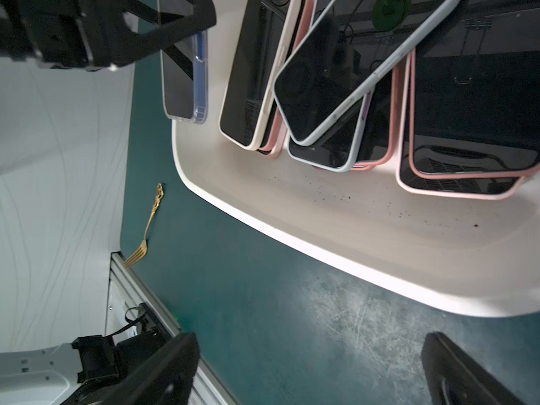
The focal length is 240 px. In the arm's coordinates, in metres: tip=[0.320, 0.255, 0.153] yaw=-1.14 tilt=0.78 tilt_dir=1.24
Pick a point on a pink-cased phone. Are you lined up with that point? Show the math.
Pink-cased phone: pixel (531, 170)
Going straight down, the gripper lands at: (400, 281)
Gap right in the image ≈ 0.081 m
Gap up in the image ≈ 0.075 m
Image right, in the arm's axes = (cos(yaw), sin(yaw)) = (cos(-1.14), sin(-1.14)) = (0.418, -0.909)
Image up, in the arm's axes = (-sin(yaw), cos(yaw)) = (0.909, 0.418)
Move = gap right × image right + gap up × image up = 0.081 × (0.418, -0.909) + 0.075 × (0.909, 0.418) = (0.102, -0.042) m
New position = tip + move = (0.320, 0.255) + (0.102, -0.042) = (0.422, 0.213) m
Length of the move = √(0.102² + (-0.042)²) = 0.110 m
Lined up (within 0.02 m)? 0.110 ≥ 0.02, so no
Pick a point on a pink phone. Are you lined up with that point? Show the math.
Pink phone: pixel (486, 80)
Going straight down, the gripper lands at: (400, 281)
Gap right in the image ≈ 0.062 m
Gap up in the image ≈ 0.129 m
Image right, in the arm's axes = (cos(yaw), sin(yaw)) = (cos(-1.14), sin(-1.14)) = (0.418, -0.909)
Image up, in the arm's axes = (-sin(yaw), cos(yaw)) = (0.909, 0.418)
Move = gap right × image right + gap up × image up = 0.062 × (0.418, -0.909) + 0.129 × (0.909, 0.418) = (0.143, -0.002) m
New position = tip + move = (0.320, 0.255) + (0.143, -0.002) = (0.463, 0.253) m
Length of the move = √(0.143² + (-0.002)²) = 0.143 m
Lined up (within 0.02 m)? 0.143 ≥ 0.02, so no
